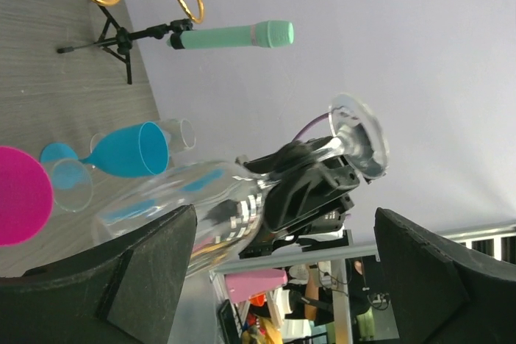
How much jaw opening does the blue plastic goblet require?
7.1 centimetres
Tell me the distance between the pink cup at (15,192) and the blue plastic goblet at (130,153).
16.7 centimetres
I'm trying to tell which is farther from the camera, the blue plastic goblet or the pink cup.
the blue plastic goblet
